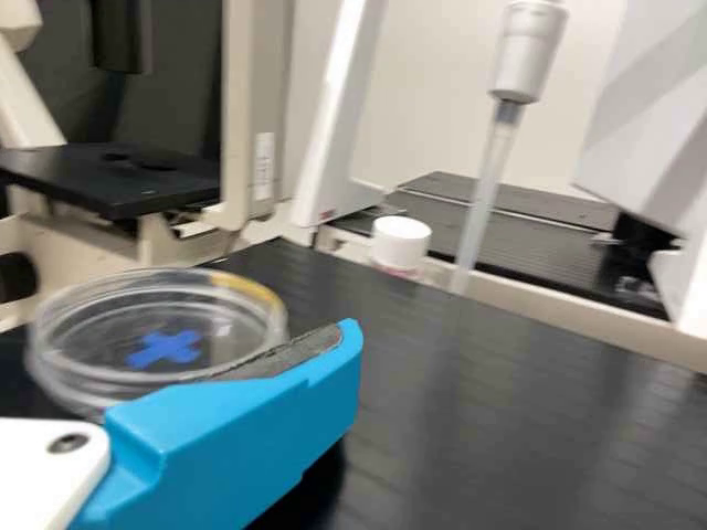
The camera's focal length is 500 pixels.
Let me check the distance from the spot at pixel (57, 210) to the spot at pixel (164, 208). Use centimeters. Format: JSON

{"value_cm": 14.9}

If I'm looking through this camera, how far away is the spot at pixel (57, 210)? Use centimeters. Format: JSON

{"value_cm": 48.5}

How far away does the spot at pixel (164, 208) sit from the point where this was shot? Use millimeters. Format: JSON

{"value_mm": 411}

